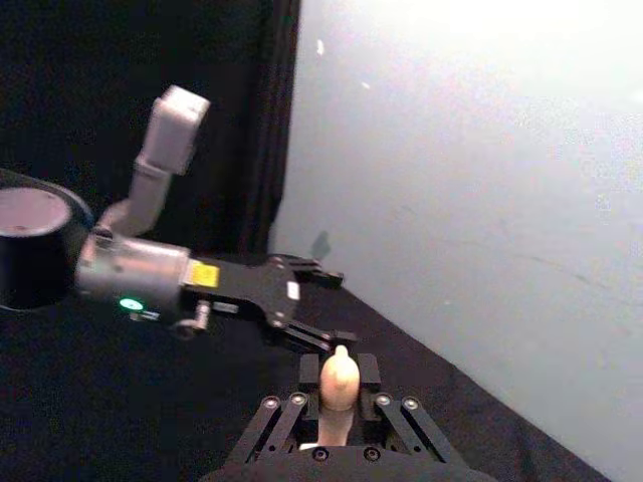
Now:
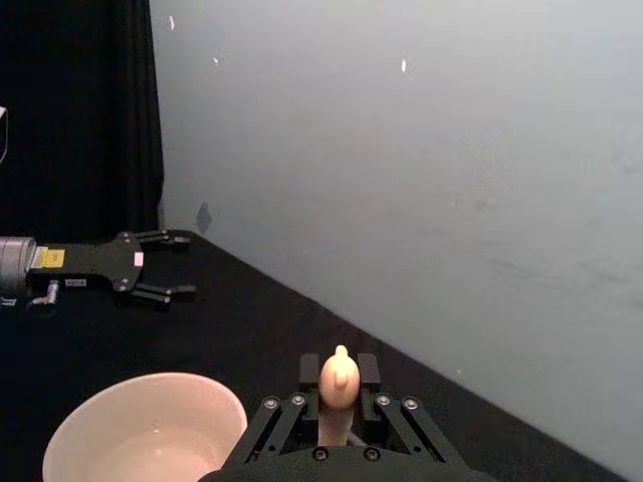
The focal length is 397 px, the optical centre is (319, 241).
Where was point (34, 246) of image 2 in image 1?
[188, 259]
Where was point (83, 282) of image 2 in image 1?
[234, 309]
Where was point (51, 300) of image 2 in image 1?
[201, 325]
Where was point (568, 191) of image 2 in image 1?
out of view
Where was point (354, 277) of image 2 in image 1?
[514, 346]
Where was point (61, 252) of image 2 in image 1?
[215, 269]
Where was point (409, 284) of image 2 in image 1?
[603, 372]
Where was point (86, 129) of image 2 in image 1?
[219, 143]
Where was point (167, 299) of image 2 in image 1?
[324, 345]
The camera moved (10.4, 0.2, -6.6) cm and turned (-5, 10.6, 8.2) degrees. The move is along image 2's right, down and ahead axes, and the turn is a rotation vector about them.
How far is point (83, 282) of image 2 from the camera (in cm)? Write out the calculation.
In image 1: (234, 309)
Lens distortion: small
Corrected for the turn = (234, 309) rotated by (5, -10.6, -8.2) degrees = (164, 294)
Parallax in x = 164 − 83 = 81 px
Pixels from centre = 164 − 319 = -155 px
Depth = (focal length × move right − pixels from centre × move ahead) / parallax = (397 × 10.4 − (-155) × (-6.6)) / 81 = (4128.8 − 1023) / 81 = 3105.8 / 81 = 38.3 cm
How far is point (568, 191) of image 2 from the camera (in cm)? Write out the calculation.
In image 1: out of view, so can't triangulate
Depth by eye ≈ 36.9 cm
